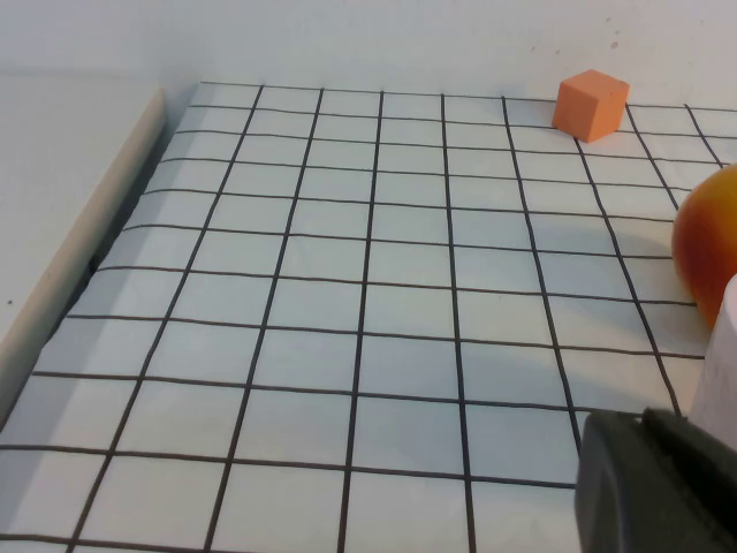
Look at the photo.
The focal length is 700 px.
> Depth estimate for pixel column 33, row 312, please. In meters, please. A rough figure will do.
0.36
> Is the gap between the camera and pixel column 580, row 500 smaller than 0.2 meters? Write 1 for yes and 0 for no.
1
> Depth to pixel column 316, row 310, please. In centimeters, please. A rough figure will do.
36
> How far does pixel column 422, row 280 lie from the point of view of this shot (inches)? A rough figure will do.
15
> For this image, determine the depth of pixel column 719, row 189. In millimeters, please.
347
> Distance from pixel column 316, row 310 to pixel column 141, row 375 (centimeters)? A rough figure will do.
9
